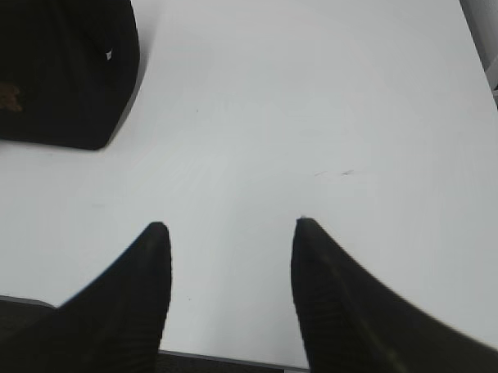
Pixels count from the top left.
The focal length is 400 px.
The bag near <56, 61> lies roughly 11.6 inches from the fingertips.
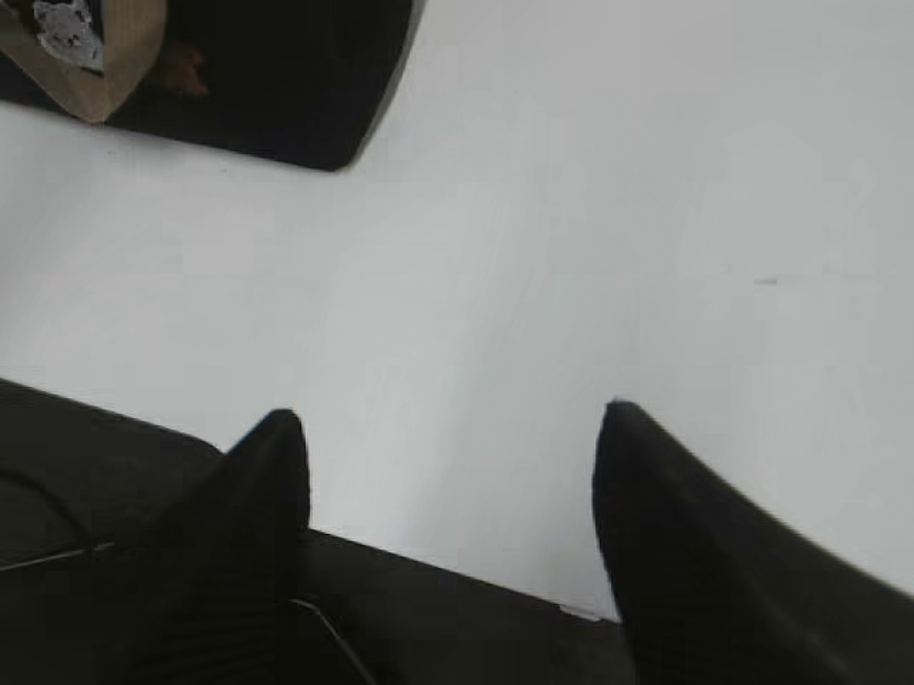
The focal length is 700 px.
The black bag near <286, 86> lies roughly 10.8 inches from the fingertips.
